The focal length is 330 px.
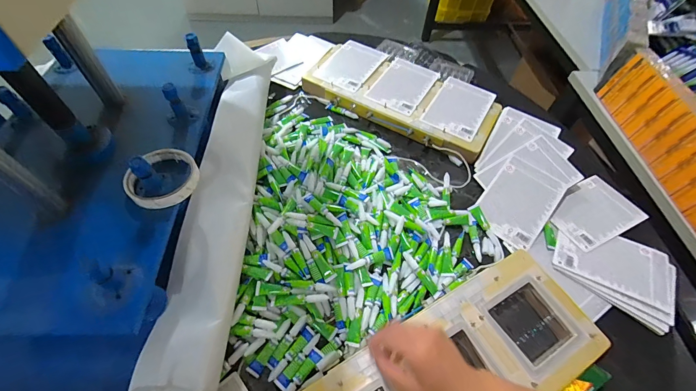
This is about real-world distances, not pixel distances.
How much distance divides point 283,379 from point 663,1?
126.7 centimetres

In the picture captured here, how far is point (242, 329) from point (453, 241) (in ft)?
1.18

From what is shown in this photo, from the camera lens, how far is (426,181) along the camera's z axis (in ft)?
2.06

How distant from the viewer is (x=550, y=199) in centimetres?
60.1

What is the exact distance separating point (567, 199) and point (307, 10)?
223.8 centimetres

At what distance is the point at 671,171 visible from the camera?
0.65 m

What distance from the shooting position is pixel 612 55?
81.2cm

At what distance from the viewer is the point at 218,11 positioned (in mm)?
2323

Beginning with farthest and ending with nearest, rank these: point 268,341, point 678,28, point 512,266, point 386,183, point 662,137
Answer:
point 678,28
point 662,137
point 386,183
point 512,266
point 268,341

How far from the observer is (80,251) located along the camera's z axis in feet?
1.25

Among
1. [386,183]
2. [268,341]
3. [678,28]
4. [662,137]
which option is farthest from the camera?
[678,28]

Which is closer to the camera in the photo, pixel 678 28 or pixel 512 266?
pixel 512 266

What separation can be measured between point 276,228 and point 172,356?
218 mm

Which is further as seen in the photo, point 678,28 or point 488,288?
point 678,28

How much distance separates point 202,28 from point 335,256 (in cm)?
256.7

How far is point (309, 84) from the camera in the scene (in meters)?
0.76

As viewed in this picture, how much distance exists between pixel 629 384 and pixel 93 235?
2.403 feet

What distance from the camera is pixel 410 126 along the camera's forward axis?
2.242ft

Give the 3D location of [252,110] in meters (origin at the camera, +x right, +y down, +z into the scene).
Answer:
(-0.176, -0.157, 0.605)

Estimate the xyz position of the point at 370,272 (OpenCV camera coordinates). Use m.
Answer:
(0.036, 0.123, 0.522)

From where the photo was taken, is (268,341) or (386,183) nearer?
(268,341)

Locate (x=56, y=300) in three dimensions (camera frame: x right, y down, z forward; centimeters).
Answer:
(-31.0, 11.1, 34.8)

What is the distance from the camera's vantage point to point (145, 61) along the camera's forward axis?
23.10 inches
